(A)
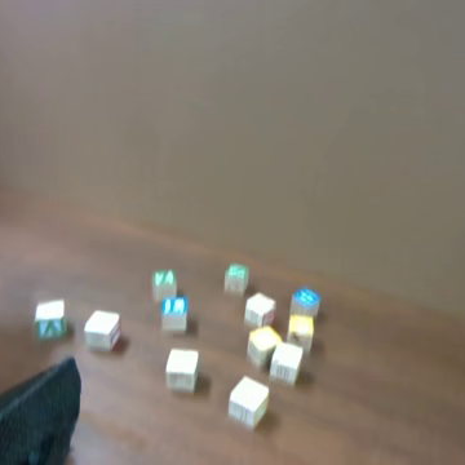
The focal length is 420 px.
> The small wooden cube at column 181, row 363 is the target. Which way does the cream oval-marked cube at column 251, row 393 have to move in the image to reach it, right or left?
left
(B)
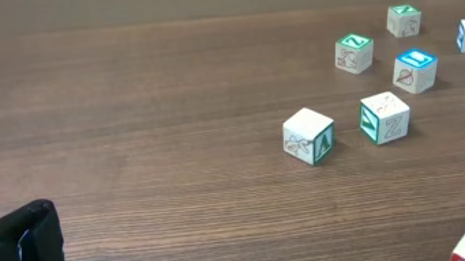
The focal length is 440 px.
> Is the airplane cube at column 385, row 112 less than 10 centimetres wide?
yes
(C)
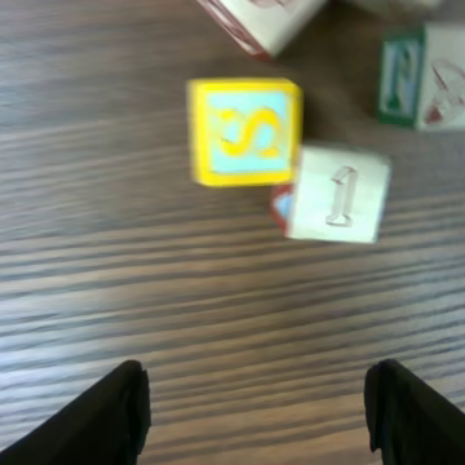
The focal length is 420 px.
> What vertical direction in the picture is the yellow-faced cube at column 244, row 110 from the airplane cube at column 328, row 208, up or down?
up
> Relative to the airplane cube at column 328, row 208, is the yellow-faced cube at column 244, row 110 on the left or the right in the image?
left
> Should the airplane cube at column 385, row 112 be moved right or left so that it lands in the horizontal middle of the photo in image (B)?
left
